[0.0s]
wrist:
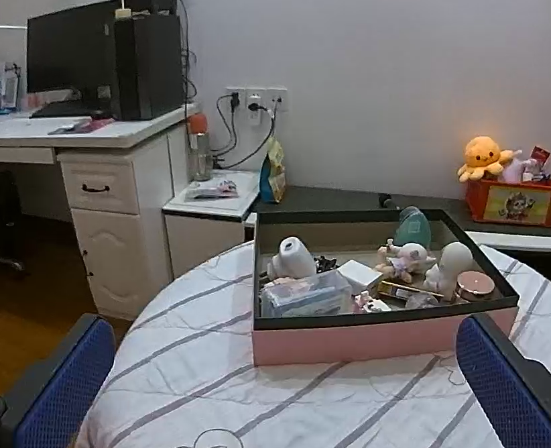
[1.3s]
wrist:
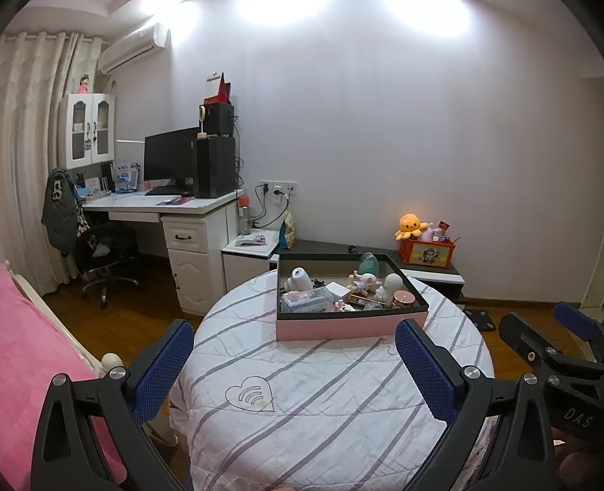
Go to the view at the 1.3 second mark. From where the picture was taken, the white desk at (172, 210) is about 1.2 m away.
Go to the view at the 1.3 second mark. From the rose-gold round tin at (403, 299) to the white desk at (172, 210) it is 1.2 m.
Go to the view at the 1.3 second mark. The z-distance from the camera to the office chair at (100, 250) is 1.3 m.
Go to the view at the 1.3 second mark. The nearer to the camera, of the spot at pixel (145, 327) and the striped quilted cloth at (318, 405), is the striped quilted cloth at (318, 405).
